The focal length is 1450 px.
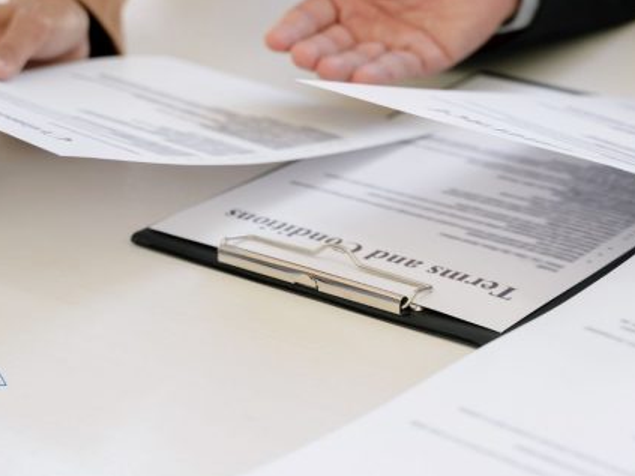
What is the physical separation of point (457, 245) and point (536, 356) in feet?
0.58

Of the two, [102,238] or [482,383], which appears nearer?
[482,383]

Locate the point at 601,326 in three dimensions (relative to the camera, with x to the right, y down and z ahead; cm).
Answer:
(15, 5, 77)

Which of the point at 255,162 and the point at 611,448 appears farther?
the point at 255,162

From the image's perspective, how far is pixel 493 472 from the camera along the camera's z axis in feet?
2.12

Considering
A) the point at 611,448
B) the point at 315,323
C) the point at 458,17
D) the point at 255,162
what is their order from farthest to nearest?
1. the point at 458,17
2. the point at 255,162
3. the point at 315,323
4. the point at 611,448

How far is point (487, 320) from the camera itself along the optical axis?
82 cm

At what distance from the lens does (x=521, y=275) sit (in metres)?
0.86

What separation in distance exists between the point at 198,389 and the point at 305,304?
0.11 m

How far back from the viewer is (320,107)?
114 cm

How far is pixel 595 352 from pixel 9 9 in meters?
0.63

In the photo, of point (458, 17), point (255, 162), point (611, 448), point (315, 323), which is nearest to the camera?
point (611, 448)

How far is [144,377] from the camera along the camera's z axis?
0.79 meters

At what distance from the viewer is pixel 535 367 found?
73 centimetres

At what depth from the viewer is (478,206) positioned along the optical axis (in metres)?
0.97

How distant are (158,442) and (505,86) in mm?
573

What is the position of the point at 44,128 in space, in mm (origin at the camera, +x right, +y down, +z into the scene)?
(-177, -72, 958)

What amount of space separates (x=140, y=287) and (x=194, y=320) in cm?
6

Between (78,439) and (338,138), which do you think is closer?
(78,439)

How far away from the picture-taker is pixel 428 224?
939 millimetres

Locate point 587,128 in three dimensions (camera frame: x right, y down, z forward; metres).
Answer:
(0.18, -0.07, 0.94)

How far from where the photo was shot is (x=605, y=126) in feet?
3.16

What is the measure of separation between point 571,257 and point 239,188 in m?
0.25
